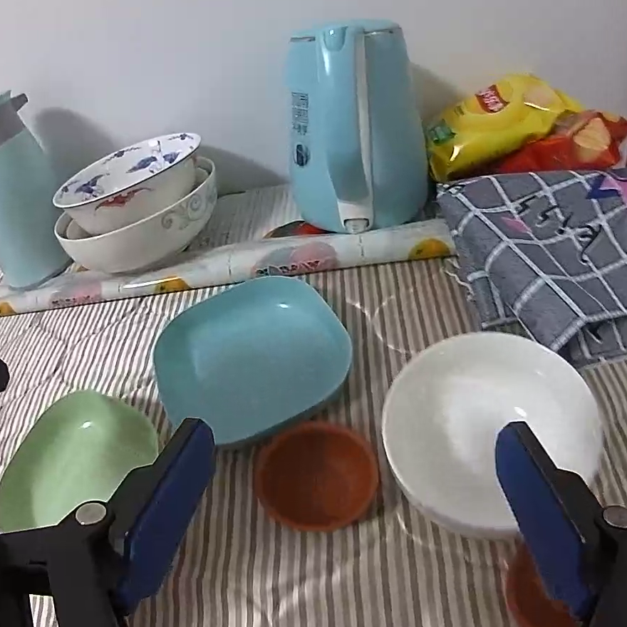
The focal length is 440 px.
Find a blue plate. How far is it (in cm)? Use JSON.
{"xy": [261, 353], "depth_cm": 34.0}
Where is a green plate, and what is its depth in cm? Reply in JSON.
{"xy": [83, 447], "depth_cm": 28.1}
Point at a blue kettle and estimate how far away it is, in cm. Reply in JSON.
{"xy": [360, 173], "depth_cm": 34.2}
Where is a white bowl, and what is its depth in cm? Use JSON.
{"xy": [447, 408], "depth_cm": 25.9}
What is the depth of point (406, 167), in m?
0.406
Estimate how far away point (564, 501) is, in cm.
7.6
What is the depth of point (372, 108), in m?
0.356
